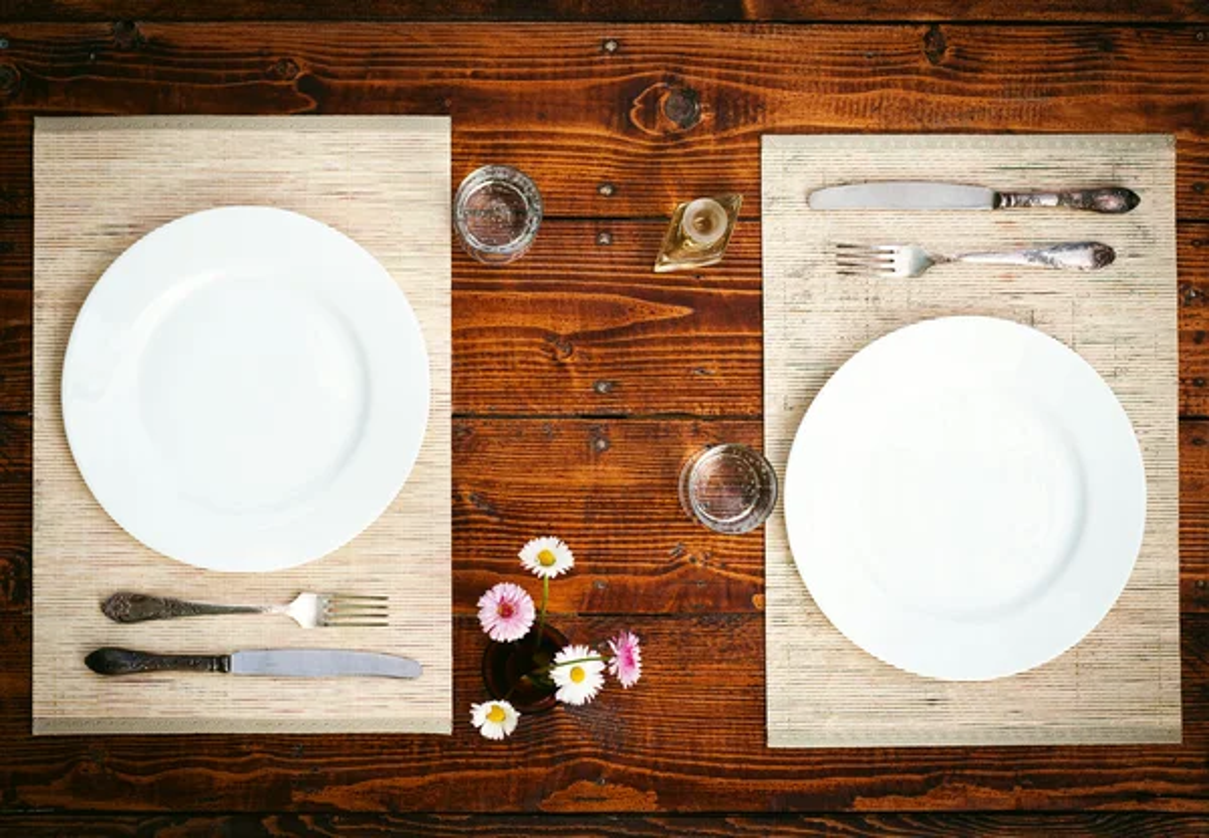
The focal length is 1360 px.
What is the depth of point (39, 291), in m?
1.01
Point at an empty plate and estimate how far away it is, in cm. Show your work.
Pixel: (964, 498)
Opposite edges: (907, 667), (1024, 329)
Apparent span = sqrt((1024 - 907)^2 + (667 - 329)^2) = 358 px
Actual span ≈ 26.1 cm
Depth = focal length * actual span / apparent span = 1360 * 26.1 / 358 = 99.2 cm
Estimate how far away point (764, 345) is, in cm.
101.3
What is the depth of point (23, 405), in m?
1.02
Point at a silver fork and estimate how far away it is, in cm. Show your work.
Pixel: (297, 609)
Opposite edges: (101, 607), (387, 611)
Apparent span = sqrt((387 - 101)^2 + (611 - 607)^2) = 286 px
Actual span ≈ 21.0 cm
Depth = focal length * actual span / apparent span = 1360 * 21.0 / 286 = 99.9 cm
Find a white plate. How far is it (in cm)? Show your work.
Pixel: (244, 389)
Opposite edges: (71, 446), (418, 333)
Apparent span = sqrt((418 - 71)^2 + (446 - 333)^2) = 365 px
Actual span ≈ 26.2 cm
Depth = focal length * actual span / apparent span = 1360 * 26.2 / 365 = 97.6 cm
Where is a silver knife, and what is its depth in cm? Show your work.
Pixel: (254, 663)
Opposite edges: (85, 659), (420, 667)
Apparent span = sqrt((420 - 85)^2 + (667 - 659)^2) = 335 px
Actual span ≈ 24.4 cm
Depth = focal length * actual span / apparent span = 1360 * 24.4 / 335 = 99.1 cm
